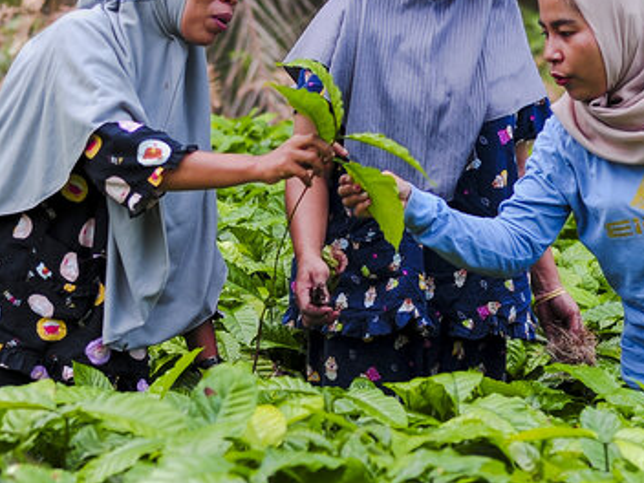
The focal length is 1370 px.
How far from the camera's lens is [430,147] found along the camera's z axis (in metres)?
3.01

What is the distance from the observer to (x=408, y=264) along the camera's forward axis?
3033mm

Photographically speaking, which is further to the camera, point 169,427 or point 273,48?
point 273,48

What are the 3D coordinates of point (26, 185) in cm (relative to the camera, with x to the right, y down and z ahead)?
(-59, -11, 278)

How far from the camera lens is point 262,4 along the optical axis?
8119 millimetres

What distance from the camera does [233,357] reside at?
345 centimetres

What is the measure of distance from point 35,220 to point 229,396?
81 cm

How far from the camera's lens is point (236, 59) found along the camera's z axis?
8.25 m

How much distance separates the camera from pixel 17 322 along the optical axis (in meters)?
2.82

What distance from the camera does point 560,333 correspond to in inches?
127

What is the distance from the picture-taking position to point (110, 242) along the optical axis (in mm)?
2795

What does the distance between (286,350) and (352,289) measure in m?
0.70

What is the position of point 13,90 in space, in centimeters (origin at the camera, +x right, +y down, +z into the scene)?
(-63, -31, 285)

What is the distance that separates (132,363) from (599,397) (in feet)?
3.25

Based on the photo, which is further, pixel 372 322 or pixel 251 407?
pixel 372 322

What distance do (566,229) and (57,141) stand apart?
2140 millimetres

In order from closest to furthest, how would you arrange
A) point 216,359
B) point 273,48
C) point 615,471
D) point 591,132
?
point 615,471 → point 591,132 → point 216,359 → point 273,48

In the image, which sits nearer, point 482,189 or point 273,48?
point 482,189

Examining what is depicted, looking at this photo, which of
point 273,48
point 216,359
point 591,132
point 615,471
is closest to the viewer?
point 615,471

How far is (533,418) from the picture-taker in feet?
7.46

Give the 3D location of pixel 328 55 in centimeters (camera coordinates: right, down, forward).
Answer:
(1, -41, 305)

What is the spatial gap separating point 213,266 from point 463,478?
51.0 inches

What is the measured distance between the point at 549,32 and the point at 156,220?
877 mm
